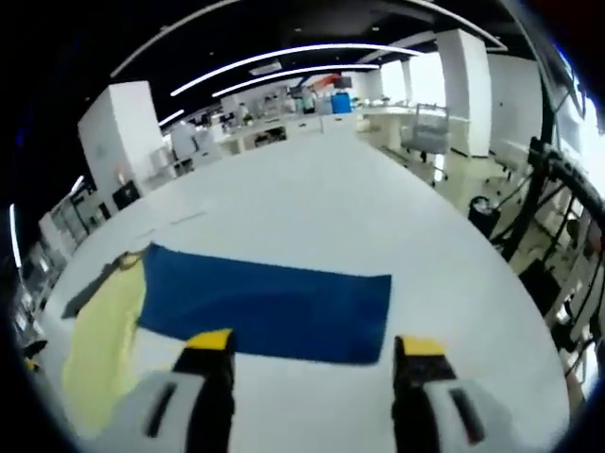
> Tell me how far into the scene the point at 267,171 sits, measured from the camera. Use metres.
0.515
> quick check: the point at 425,120 or the point at 186,274 closer to cam?
point at 186,274
> For the log: distance between the point at 284,158 and the point at 267,171? Use metres.
0.110
> Estimate how far from the lens the point at 263,364 is. Use metres.
0.134
> Which has the larger distance to the camera, the point at 366,373 or the point at 284,158?
point at 284,158
